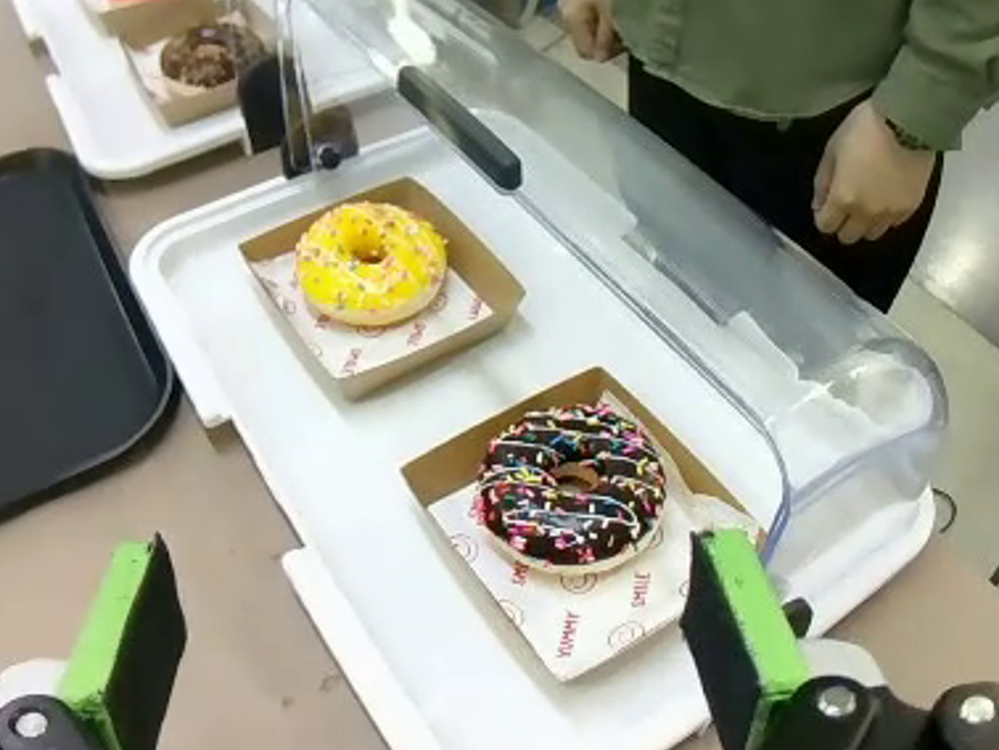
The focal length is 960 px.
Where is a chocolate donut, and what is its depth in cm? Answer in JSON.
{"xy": [572, 487], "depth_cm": 45.3}
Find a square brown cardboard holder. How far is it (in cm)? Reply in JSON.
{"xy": [477, 262], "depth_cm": 59.5}
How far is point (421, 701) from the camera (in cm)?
40.7
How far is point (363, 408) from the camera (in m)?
0.53
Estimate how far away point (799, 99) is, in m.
0.72
